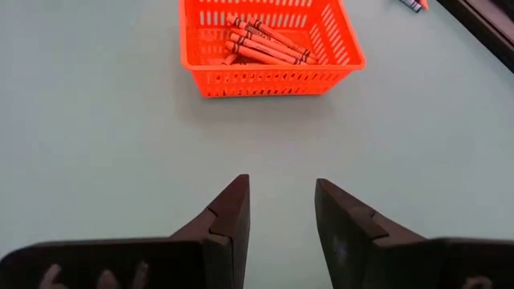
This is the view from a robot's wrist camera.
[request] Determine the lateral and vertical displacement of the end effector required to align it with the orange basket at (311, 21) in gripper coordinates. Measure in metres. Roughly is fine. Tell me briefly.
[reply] The gripper should go 0.05 metres right and 0.08 metres up.
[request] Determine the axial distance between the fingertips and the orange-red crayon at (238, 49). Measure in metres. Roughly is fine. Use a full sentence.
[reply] The along-axis distance from the fingertips to the orange-red crayon at (238, 49) works out to 0.17 metres.
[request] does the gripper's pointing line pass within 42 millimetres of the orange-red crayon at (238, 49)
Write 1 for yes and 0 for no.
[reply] 0
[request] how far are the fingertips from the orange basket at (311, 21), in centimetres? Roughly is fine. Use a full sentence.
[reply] Right now, the orange basket at (311, 21) is 24 centimetres from the gripper tips.
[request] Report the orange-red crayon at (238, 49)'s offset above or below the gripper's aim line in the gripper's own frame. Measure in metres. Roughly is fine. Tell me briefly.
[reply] Shift 0.05 metres up.
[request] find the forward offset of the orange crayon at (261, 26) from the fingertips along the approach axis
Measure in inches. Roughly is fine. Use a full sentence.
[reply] In the gripper's forward direction, the gap from the tips to the orange crayon at (261, 26) measures 8 inches.
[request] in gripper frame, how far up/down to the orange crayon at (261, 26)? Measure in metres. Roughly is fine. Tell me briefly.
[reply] Go 0.08 metres up.
